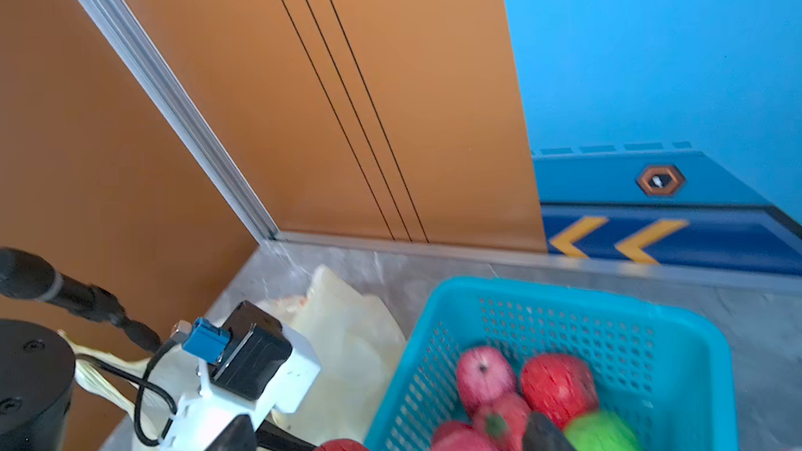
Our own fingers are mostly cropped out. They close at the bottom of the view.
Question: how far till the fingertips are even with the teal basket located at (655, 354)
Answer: Roughly 0.21 m.

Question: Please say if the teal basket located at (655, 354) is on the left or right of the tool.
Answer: The teal basket located at (655, 354)? right.

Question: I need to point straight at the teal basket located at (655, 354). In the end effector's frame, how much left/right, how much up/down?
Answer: It's 0.25 m to the right and 0.19 m down.

